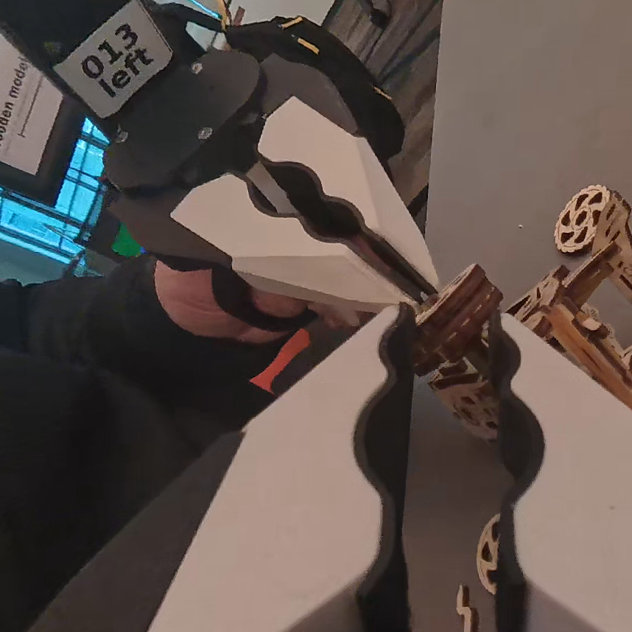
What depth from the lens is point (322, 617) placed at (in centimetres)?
6.5

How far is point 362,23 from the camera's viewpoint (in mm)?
4096

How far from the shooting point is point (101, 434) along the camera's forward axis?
0.325 meters

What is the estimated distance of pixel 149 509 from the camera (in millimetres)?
85

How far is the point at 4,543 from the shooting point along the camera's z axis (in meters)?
0.270

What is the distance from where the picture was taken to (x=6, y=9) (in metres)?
0.219
